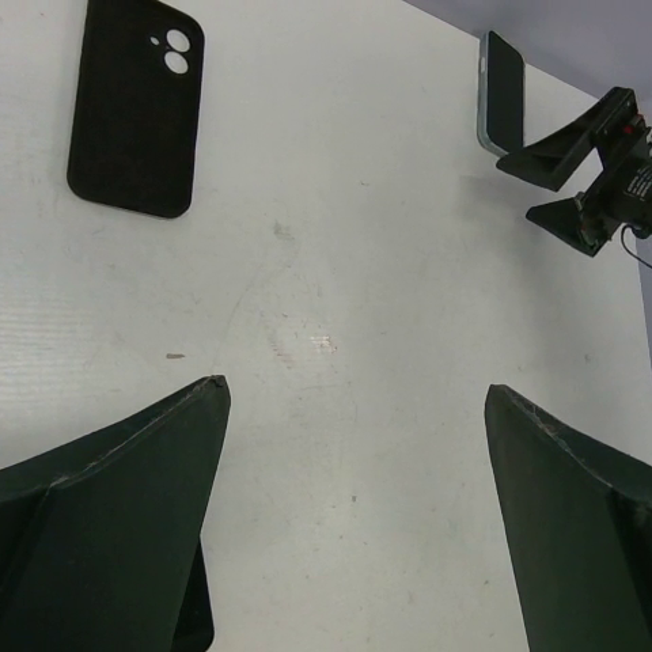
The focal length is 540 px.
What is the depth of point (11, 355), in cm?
30.2
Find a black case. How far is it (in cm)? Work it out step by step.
Pixel: (137, 109)
Edges: (76, 99), (197, 113)
Apparent size = √((197 - 76)² + (113 - 99)²) = 122 px
Actual size ≈ 7.8 cm
Distance = focal length · actual size / apparent size = 540 · 7.8 / 122 = 34.5 cm
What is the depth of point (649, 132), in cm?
46.4
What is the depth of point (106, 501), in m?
0.084
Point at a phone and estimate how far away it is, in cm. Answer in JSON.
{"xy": [500, 80], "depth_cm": 61.8}
